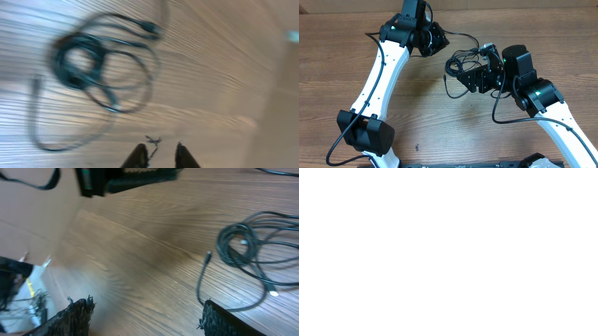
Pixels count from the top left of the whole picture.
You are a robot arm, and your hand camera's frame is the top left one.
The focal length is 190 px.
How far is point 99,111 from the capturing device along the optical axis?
34.0cm

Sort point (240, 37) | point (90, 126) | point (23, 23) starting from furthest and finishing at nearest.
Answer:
point (240, 37) > point (90, 126) > point (23, 23)

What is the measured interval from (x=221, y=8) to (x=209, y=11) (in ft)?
0.153

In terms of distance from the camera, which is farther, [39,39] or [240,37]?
[240,37]

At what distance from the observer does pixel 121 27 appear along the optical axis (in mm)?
323

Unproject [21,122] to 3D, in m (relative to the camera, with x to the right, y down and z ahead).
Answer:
(-0.175, 0.053, 0.275)

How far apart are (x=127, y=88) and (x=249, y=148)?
71.9cm

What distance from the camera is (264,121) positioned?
2.618 feet

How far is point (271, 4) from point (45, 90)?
666 mm

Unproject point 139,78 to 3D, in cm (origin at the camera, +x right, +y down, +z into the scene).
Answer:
(-1.8, -1.1, 37.1)

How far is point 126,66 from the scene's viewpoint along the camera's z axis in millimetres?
347

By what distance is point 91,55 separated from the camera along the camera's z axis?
307 mm

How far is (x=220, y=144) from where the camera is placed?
2.100 ft

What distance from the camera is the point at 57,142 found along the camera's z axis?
0.311 metres

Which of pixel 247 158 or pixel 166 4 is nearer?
pixel 166 4

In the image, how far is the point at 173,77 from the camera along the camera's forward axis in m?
0.425

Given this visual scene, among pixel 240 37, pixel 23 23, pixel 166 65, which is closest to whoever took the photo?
pixel 23 23

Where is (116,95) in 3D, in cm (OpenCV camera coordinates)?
(-5.9, 2.1, 35.1)

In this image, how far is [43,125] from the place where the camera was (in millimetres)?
292

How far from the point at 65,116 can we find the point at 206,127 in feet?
1.308

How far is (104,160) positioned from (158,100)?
161mm

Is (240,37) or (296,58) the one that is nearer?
(240,37)

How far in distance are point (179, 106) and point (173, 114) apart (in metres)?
0.024
